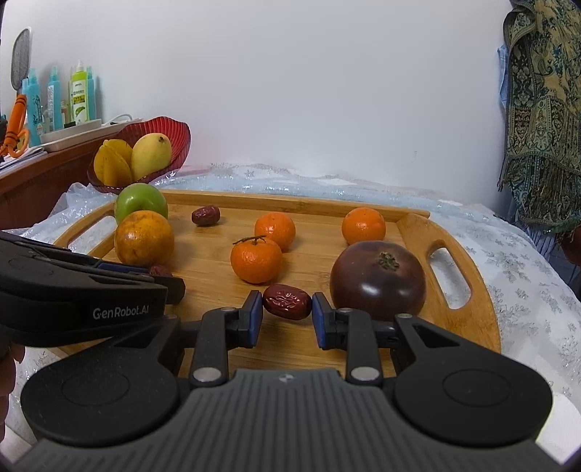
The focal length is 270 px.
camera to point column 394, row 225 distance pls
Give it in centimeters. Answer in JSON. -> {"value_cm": 29.9}
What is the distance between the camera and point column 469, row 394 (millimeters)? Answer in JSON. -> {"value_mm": 42}
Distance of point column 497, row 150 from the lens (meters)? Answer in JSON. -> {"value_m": 0.488}
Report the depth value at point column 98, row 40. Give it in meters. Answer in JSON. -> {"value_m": 0.522}
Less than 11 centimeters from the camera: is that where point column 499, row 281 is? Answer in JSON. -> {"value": false}
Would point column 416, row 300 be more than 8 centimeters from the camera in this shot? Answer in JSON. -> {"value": true}
